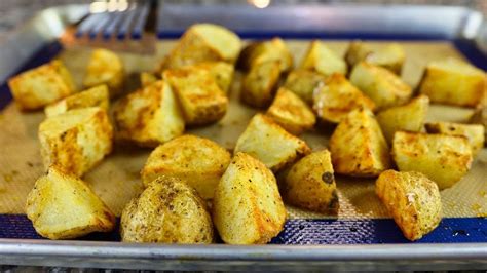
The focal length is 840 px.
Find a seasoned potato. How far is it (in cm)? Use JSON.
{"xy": [166, 215], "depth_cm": 39.5}
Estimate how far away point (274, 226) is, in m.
0.410
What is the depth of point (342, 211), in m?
0.441
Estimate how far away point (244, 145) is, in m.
0.468
